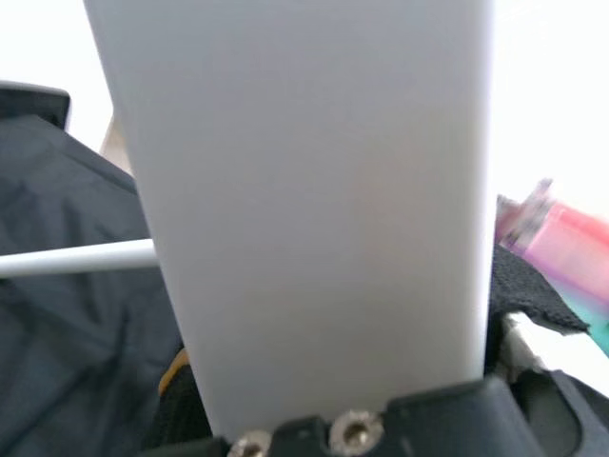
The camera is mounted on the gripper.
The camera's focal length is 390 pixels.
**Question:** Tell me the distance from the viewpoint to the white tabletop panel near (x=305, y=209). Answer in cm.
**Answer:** Approximately 5.9 centimeters.

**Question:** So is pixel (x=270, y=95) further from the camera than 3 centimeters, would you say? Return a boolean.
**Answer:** True

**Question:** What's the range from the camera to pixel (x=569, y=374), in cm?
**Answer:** That's 6.6 centimeters.

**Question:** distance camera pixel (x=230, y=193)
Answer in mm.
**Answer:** It's about 59 millimeters away.

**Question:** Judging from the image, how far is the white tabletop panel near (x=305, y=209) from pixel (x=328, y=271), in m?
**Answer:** It comes to 0.011 meters.

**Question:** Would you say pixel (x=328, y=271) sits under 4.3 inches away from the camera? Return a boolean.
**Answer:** True

